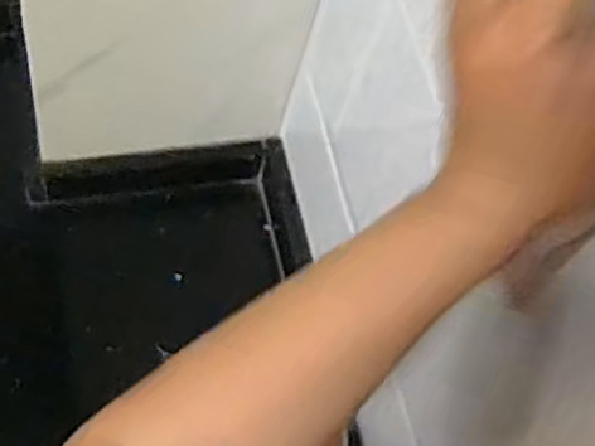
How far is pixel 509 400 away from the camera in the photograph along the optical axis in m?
0.408

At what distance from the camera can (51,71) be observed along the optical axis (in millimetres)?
581

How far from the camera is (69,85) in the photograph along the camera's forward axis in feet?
1.962

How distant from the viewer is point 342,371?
1.134 feet

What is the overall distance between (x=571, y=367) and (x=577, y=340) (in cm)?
1.2

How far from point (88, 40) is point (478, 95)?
358 millimetres

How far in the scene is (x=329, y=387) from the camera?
1.138 feet

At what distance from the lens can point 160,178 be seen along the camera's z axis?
726 millimetres

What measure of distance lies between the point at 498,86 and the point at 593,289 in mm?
96

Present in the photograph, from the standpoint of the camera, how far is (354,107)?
0.633 metres

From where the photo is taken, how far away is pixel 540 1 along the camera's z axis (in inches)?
11.64

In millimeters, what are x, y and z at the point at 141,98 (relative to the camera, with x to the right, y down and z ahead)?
(-127, -100, 640)

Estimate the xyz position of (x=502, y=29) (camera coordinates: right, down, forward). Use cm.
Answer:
(6.3, -6.3, 30.4)

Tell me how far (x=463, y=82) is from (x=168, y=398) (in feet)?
0.548

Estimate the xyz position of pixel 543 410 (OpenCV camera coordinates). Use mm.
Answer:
(101, 83, 380)

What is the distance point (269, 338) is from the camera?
34.3 centimetres
